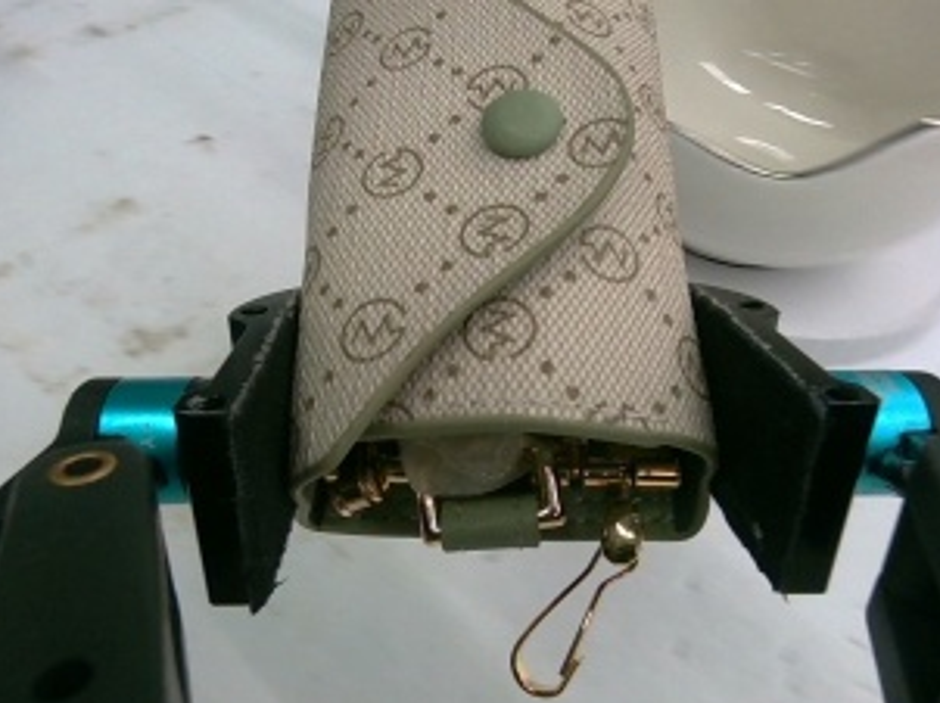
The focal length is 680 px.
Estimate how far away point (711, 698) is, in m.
0.168
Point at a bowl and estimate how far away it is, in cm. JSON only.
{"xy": [851, 101], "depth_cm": 24.0}
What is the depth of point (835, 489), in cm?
7.7
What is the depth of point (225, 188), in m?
0.280
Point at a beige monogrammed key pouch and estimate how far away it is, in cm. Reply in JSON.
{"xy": [499, 346], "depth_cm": 8.6}
